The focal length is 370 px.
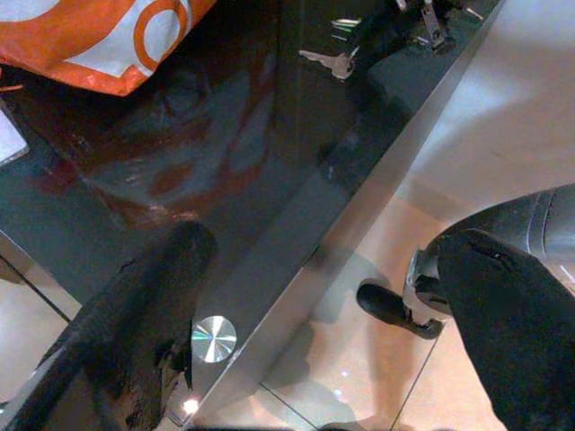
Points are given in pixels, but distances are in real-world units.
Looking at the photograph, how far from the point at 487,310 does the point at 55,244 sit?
28.6 cm

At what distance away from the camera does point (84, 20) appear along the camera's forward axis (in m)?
0.230

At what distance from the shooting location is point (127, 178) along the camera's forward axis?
0.942 feet

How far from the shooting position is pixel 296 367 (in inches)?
28.29

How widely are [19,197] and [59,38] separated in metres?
0.126

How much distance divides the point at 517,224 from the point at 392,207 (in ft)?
1.585

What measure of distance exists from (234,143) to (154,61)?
0.087m

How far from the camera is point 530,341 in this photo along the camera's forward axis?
6.9cm

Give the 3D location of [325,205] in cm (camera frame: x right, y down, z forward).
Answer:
(2.7, -0.7, 28.4)

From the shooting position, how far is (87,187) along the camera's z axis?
28.3cm

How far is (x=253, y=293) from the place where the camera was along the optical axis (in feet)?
0.852

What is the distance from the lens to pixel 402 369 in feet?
2.362

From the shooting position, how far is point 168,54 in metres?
0.295

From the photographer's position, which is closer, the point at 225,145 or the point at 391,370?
the point at 225,145

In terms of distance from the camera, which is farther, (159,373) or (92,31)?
(92,31)

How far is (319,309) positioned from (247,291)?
1.724 feet

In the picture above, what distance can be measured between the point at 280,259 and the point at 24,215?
0.196m

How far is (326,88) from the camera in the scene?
31.6 centimetres

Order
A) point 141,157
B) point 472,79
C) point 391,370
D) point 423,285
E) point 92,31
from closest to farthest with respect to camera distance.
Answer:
point 92,31 → point 141,157 → point 423,285 → point 472,79 → point 391,370

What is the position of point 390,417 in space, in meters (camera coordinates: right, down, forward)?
(0.190, 0.387, 0.693)

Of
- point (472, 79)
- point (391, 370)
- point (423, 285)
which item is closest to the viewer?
point (423, 285)

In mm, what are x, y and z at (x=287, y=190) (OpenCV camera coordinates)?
(-3, -19, 287)
